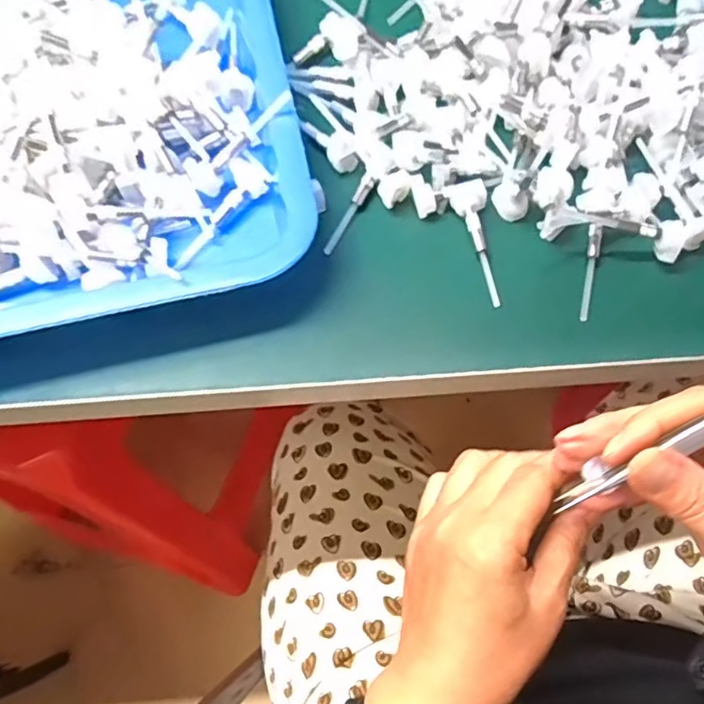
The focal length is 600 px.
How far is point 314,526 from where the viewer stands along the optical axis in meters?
0.501

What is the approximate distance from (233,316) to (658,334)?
218 mm

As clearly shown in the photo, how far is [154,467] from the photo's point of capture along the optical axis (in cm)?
96.0

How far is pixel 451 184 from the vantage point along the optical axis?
1.119 feet

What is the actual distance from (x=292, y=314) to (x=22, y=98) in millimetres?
162

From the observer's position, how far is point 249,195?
1.152ft

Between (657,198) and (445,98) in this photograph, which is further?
(445,98)

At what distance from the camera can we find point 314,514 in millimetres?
509

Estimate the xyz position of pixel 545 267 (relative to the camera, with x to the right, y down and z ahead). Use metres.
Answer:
(0.104, -0.042, 0.316)

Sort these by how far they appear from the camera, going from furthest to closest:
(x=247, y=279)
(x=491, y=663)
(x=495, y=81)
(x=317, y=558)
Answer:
(x=317, y=558) → (x=495, y=81) → (x=247, y=279) → (x=491, y=663)

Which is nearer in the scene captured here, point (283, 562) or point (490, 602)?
point (490, 602)

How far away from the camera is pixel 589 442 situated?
0.235 m

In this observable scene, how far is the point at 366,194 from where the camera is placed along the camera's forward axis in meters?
0.348

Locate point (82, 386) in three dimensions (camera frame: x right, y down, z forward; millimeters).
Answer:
(-128, 22, 324)

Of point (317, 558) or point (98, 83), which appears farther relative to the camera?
point (317, 558)

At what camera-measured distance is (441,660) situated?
0.722 ft

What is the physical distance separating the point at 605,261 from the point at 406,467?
0.295 m

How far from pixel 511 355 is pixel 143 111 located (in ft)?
0.758

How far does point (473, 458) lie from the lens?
0.923ft

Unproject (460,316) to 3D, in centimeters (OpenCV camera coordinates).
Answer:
(5.9, -1.6, 31.5)

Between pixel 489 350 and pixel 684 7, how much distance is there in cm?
24.8

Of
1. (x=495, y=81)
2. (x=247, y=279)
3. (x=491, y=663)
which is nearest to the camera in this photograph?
(x=491, y=663)

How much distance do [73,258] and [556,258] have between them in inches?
9.49
